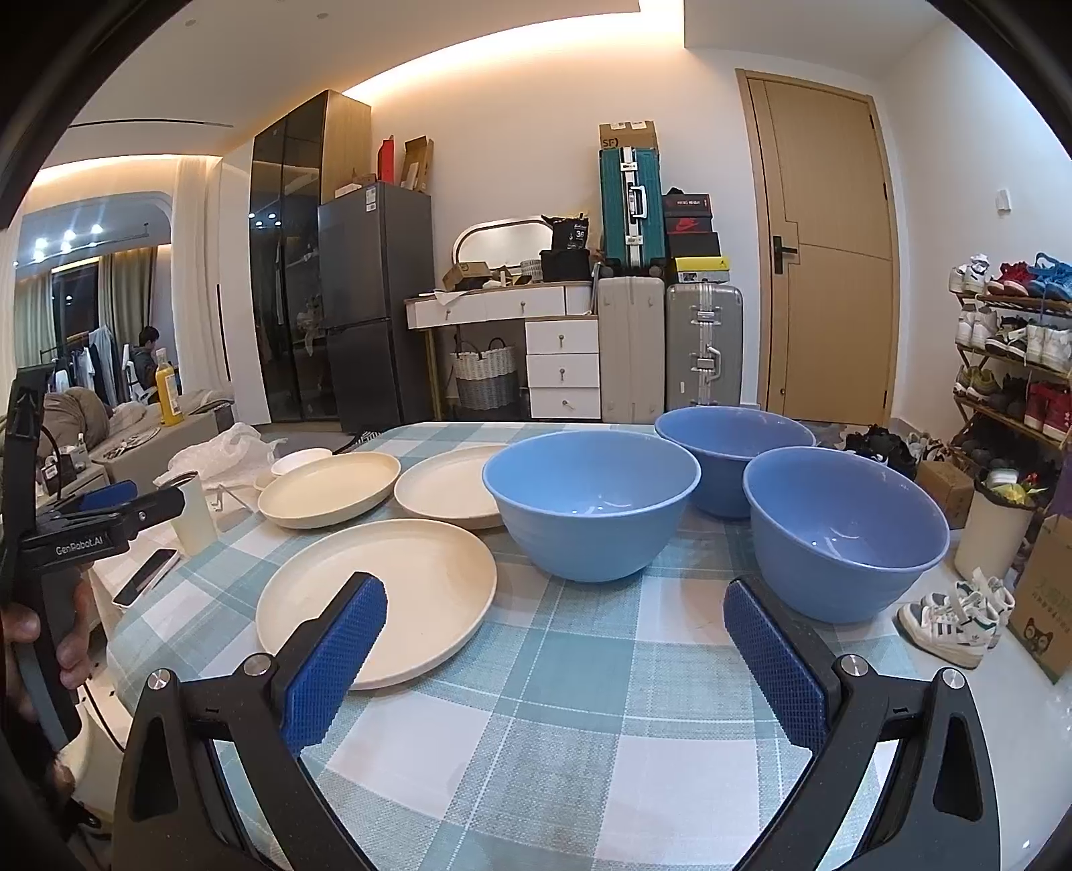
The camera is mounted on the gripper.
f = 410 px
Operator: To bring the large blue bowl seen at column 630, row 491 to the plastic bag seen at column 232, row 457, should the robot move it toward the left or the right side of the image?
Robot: Left
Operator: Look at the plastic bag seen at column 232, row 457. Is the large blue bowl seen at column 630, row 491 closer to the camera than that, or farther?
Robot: Closer
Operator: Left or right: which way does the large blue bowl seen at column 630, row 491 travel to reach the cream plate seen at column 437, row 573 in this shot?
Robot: Left
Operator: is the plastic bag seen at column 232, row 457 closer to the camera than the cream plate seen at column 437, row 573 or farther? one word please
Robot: Farther
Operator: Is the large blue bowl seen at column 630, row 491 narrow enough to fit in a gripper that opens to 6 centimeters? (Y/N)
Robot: N
